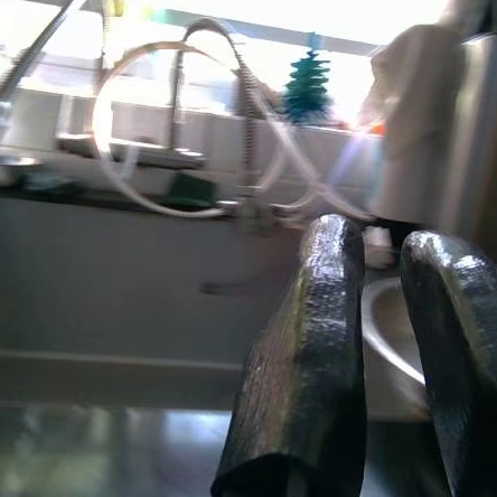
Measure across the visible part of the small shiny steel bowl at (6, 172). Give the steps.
True size: about 4.1 cm
Endpoints: (6, 156), (6, 187)
Size in pixels = 187 - 156 = 31 px
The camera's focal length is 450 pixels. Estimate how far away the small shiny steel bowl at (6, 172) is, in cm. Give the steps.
Distance = focal length * true size / size in pixels = 450 * 4.1 / 31 = 59.5 cm
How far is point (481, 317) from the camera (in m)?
0.064
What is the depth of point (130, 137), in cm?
59.6
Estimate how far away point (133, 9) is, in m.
0.595
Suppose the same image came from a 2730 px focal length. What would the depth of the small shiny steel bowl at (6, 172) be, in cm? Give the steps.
Distance = focal length * true size / size in pixels = 2730 * 4.1 / 31 = 361.1 cm
